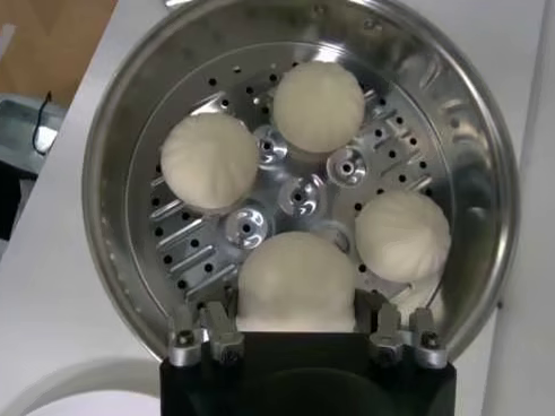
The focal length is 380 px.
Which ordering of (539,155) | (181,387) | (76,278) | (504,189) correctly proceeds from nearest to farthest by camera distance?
1. (181,387)
2. (504,189)
3. (76,278)
4. (539,155)

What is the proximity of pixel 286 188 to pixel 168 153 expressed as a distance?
0.101 m

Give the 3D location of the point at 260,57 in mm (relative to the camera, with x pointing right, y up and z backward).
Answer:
(-15, 134, -335)

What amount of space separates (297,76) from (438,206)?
149 mm

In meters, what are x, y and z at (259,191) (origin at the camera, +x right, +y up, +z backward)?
(-0.015, 0.014, -0.318)

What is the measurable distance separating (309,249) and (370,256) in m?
0.082

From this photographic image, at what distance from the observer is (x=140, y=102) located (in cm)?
28.3

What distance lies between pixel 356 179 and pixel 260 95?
11.2 cm

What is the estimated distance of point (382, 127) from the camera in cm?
33.3

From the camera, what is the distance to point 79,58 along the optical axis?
50.88 inches

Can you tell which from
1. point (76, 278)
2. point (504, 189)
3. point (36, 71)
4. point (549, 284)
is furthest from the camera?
point (36, 71)

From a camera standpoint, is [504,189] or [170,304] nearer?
[504,189]

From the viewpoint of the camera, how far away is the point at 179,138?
27.5cm

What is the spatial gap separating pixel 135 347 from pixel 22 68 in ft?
4.161

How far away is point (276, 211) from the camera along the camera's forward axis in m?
0.317

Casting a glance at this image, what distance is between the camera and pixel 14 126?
1.045 metres

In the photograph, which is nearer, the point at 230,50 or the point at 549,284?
the point at 230,50

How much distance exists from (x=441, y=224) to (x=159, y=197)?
0.222 m

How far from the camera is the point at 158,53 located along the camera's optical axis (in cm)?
26.4

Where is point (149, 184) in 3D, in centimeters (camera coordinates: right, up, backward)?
(-10.5, 1.9, -30.8)

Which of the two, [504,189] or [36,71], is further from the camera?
[36,71]

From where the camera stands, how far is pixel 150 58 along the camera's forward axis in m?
0.260

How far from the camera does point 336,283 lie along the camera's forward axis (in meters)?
0.231
